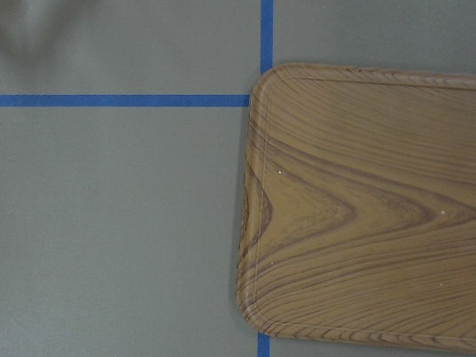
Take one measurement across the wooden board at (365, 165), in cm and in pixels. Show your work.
Real span ≈ 21.3 cm
Endpoints: (354, 342), (372, 69)
Apparent span = sqrt((372 - 354)^2 + (342 - 69)^2) = 274 px
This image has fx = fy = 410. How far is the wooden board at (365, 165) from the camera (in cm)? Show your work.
Depth = focal length * real span / apparent span = 410 * 21.3 / 274 = 31.9 cm
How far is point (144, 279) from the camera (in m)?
0.336
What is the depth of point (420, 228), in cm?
31.8
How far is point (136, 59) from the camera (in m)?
0.337
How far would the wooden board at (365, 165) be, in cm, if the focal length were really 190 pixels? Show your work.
Depth = focal length * real span / apparent span = 190 * 21.3 / 274 = 14.8 cm
